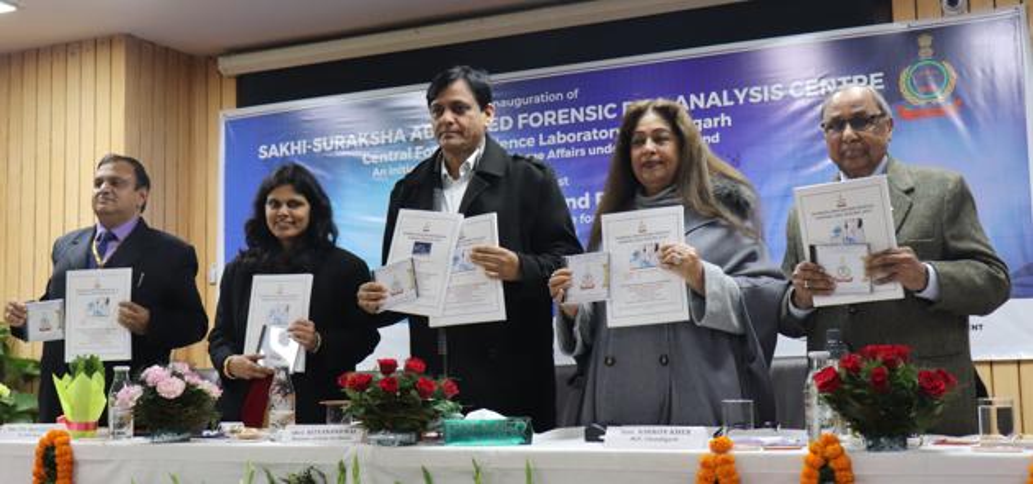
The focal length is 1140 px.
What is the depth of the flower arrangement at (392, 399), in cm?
270.5
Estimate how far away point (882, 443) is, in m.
2.252
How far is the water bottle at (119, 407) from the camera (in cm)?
316.2
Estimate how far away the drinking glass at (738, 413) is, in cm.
251.8
